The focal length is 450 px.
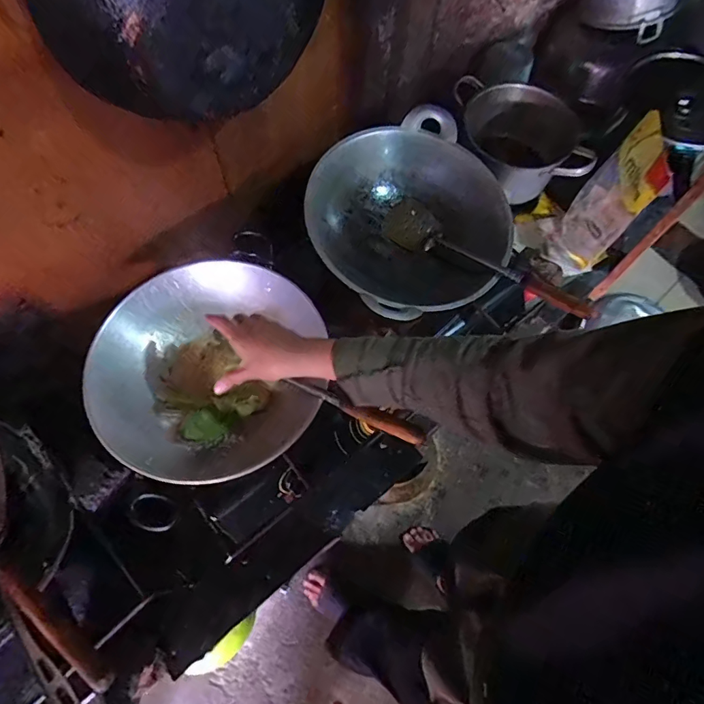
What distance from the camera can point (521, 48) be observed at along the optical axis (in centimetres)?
108.1

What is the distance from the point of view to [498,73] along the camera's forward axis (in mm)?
1088

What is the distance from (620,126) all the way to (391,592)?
4.099ft

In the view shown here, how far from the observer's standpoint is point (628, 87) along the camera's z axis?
103.6 centimetres

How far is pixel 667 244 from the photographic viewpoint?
5.829ft

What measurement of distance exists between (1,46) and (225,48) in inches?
8.55

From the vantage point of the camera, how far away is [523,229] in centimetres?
99.9

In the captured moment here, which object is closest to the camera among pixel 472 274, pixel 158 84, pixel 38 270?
pixel 158 84

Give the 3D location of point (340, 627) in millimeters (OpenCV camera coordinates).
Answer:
(-27, 662, 1085)

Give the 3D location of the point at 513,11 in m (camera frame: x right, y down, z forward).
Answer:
(0.359, -0.761, 1.007)

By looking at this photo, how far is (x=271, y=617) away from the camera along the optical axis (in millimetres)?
1268

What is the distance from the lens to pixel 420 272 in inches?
32.30

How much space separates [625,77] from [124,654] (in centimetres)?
151.4

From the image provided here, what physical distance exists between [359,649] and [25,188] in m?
1.004

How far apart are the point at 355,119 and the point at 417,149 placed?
176mm

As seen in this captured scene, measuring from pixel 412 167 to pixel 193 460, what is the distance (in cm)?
62.8

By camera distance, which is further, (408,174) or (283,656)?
(283,656)

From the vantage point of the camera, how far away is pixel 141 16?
414mm

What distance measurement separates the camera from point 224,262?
72.7 centimetres

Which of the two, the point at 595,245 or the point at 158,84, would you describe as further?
the point at 595,245

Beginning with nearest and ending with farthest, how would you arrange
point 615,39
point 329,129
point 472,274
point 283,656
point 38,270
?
1. point 38,270
2. point 472,274
3. point 329,129
4. point 615,39
5. point 283,656

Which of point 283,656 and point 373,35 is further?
point 283,656

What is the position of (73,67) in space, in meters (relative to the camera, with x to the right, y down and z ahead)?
(-0.299, -0.305, 0.484)
